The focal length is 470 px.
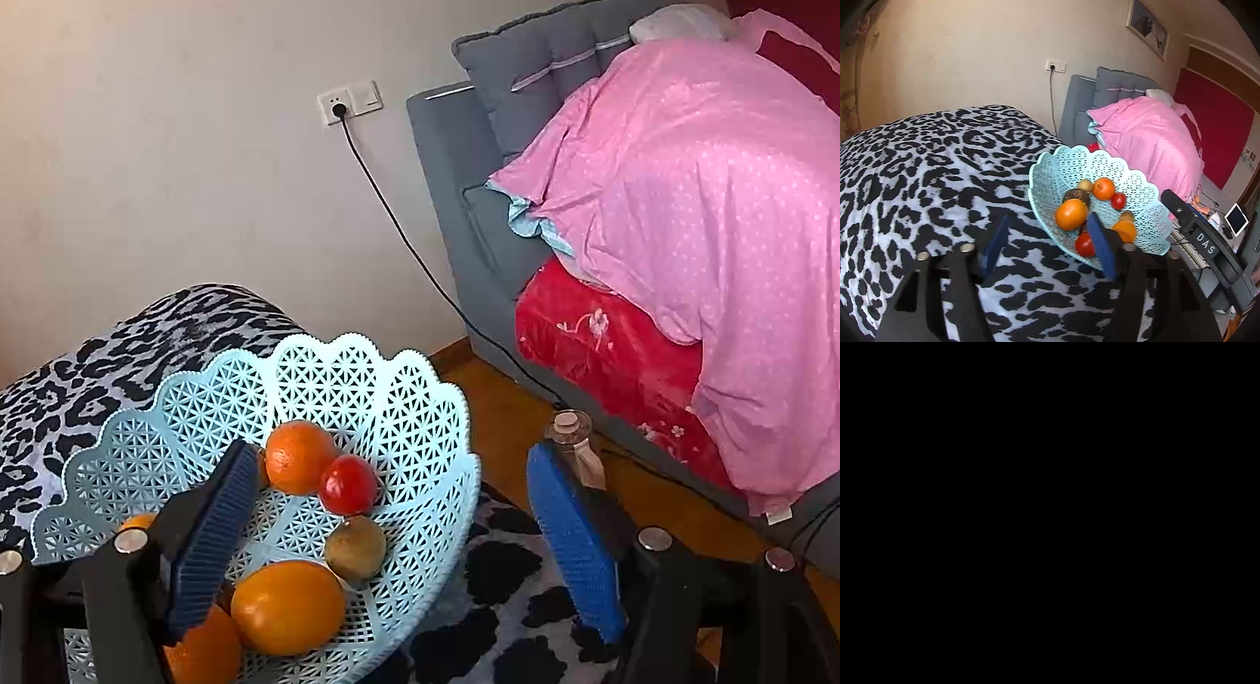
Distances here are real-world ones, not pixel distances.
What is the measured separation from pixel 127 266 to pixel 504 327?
105.4 cm

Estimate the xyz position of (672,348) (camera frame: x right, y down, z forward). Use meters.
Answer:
(0.495, 0.016, 0.816)

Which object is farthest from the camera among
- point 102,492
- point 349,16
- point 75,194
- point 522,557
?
point 349,16

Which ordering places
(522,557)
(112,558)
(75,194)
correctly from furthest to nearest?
(75,194) > (522,557) > (112,558)

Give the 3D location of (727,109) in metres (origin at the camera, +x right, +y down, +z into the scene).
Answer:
(0.596, -0.430, 0.658)

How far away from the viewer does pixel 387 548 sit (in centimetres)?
18.7

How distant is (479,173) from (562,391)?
635 millimetres

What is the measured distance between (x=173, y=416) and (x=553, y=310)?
98.3 centimetres

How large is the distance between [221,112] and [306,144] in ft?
0.82

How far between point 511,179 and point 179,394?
1.06 metres

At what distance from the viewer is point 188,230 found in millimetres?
1058

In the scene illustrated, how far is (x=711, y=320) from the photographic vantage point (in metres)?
0.68

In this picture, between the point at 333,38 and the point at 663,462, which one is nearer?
the point at 663,462

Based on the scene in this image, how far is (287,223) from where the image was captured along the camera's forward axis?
46.47 inches

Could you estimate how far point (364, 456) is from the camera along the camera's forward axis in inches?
9.20

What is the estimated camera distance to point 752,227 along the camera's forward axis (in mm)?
578

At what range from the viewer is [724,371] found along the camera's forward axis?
66.6 cm

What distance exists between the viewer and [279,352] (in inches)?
10.35

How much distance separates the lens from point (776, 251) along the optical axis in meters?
0.56

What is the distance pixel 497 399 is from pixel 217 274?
2.840 ft

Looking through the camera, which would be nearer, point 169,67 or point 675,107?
point 675,107

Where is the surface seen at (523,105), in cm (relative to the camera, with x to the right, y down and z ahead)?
(29.0, -63.7, 112.5)

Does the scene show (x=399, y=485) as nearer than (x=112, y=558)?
No
